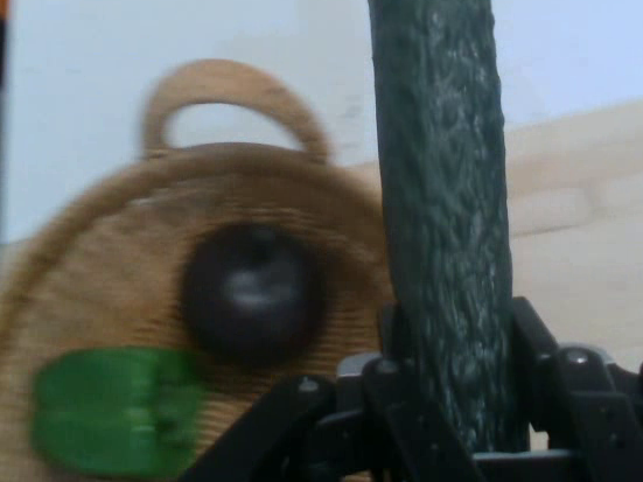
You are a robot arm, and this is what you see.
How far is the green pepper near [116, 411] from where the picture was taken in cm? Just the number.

34.7

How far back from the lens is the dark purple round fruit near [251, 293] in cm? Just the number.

34.9

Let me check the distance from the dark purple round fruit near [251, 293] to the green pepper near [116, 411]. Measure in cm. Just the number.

8.6

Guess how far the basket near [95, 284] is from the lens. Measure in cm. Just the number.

38.4

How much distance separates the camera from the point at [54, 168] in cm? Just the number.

48.4

